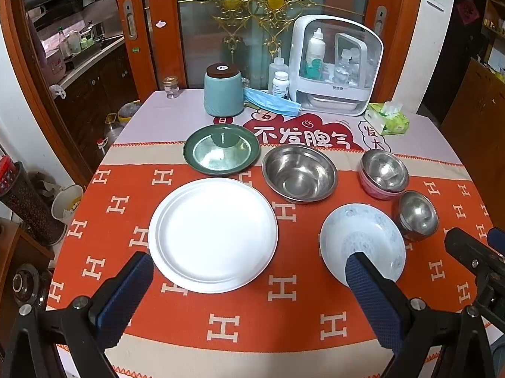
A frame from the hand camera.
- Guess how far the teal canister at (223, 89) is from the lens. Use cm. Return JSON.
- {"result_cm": 56.8}
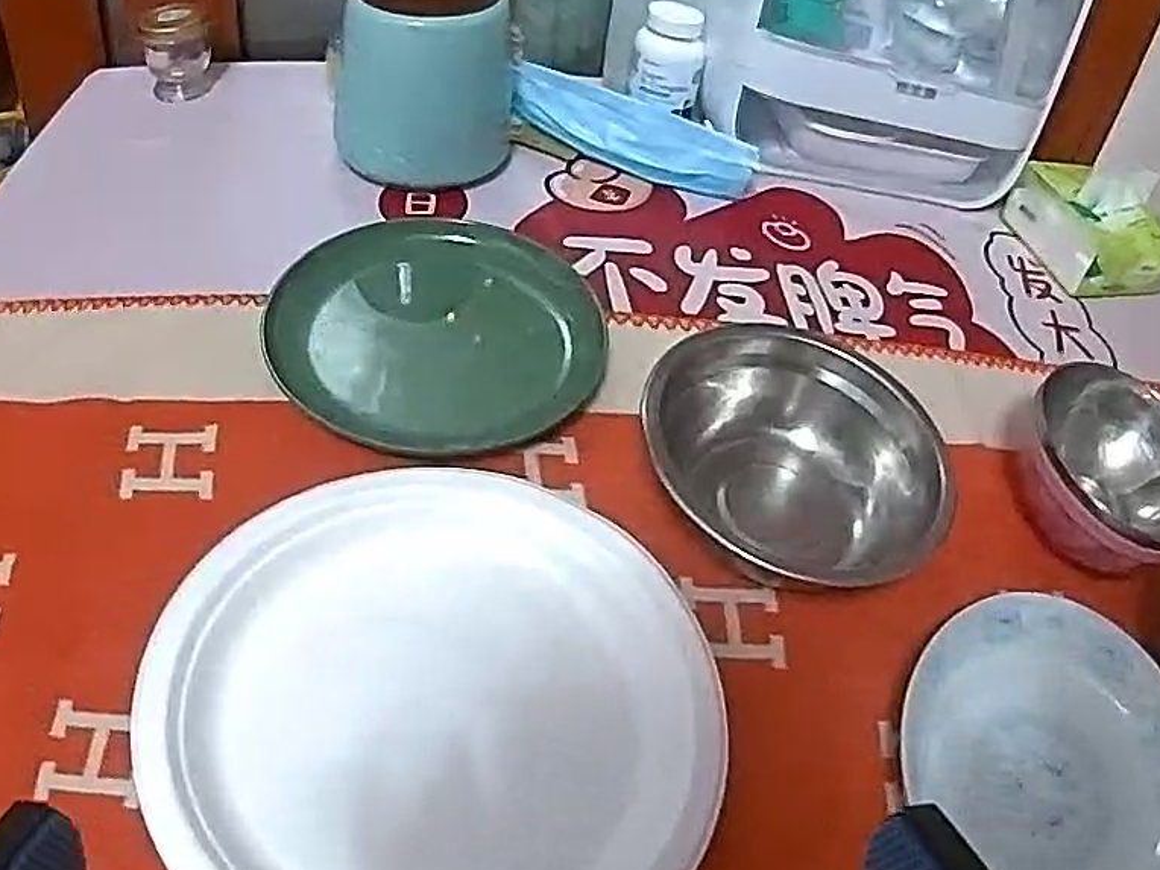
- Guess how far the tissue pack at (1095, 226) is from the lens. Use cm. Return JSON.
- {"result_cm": 54.2}
